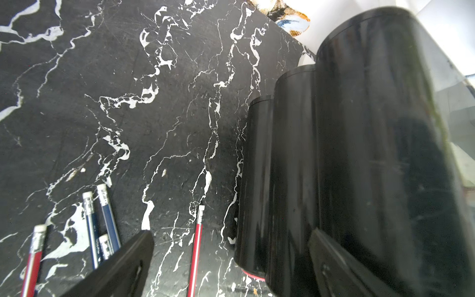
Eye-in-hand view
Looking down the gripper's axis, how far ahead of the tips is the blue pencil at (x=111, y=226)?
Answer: 4.6 cm
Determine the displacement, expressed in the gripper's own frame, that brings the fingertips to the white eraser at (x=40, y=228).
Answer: Left: 15.9 cm, down: 3.1 cm, forward: 3.1 cm
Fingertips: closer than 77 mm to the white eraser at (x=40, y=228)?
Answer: No
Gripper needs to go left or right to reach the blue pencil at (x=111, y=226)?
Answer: Left
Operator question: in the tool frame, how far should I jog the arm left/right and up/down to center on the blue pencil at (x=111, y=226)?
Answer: Left: 11.4 cm, down: 4.7 cm
